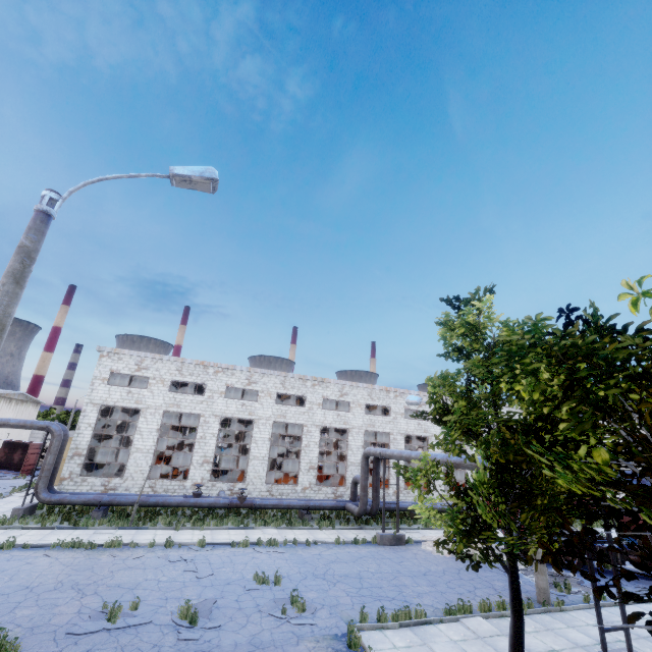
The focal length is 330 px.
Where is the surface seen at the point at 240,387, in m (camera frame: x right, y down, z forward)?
(-7.59, 5.50, 29.08)

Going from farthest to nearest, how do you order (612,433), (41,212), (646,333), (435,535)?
(435,535)
(612,433)
(41,212)
(646,333)

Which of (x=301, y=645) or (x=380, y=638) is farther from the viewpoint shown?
(x=380, y=638)

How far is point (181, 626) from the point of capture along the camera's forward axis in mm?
9625

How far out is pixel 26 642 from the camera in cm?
847

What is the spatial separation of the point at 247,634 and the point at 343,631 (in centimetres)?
297

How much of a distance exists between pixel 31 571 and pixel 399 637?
45.2 ft

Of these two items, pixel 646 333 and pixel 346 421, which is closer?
pixel 646 333

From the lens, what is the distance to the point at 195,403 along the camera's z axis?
2745cm

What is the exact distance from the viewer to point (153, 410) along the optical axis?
2631 centimetres

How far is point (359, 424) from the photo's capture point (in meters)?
31.7

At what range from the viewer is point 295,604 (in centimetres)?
1136

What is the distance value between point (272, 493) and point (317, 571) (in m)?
13.7

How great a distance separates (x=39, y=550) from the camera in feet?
47.4

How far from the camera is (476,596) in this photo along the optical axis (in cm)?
1342

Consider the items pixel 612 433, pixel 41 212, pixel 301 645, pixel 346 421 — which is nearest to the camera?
pixel 41 212

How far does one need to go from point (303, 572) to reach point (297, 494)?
14104 mm

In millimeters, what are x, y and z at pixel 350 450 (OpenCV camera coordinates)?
(2351, 11754, 30703)

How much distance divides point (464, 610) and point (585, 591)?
20.8ft

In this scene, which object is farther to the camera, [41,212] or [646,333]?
[41,212]

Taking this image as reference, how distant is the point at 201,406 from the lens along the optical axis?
27.5 m

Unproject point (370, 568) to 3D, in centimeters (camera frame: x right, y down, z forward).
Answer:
(211, 1155, 1549)

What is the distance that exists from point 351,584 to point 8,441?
4229 centimetres
